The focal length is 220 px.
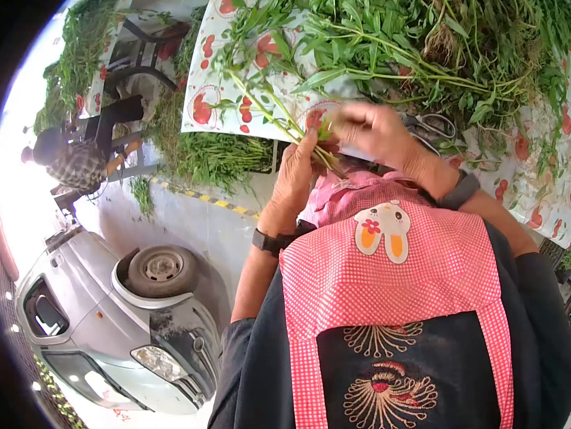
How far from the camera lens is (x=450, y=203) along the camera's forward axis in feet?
0.71

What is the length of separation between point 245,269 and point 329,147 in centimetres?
22.4

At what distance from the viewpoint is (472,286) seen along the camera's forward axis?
127 millimetres

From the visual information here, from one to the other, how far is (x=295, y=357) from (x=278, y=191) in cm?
20.9

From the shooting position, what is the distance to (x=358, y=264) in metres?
0.18

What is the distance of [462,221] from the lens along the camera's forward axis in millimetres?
176

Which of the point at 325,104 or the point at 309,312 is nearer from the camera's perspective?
the point at 309,312

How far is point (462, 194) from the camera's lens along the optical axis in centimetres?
20.1

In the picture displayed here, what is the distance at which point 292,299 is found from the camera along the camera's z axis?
19.4 cm

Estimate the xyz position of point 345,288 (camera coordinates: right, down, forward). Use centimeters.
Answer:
(4.6, 5.9, 16.2)

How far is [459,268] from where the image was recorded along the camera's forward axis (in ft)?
0.47

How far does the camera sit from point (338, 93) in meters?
0.37

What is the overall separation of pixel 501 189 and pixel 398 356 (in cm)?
45.9

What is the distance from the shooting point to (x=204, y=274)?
69.93 inches

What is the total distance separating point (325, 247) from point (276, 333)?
9.6cm

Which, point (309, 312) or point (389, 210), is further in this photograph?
point (389, 210)

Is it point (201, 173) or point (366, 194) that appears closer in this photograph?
point (366, 194)

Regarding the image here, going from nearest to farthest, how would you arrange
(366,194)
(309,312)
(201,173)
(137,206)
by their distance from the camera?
(309,312), (366,194), (201,173), (137,206)

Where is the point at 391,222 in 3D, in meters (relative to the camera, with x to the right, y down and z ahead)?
(0.111, 0.009, 0.213)

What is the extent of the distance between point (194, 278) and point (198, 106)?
1.54 metres

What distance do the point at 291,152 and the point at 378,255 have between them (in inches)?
7.13

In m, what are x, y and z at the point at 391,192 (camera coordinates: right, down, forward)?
(0.157, -0.033, 0.302)

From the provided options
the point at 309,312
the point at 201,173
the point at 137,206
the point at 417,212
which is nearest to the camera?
the point at 309,312
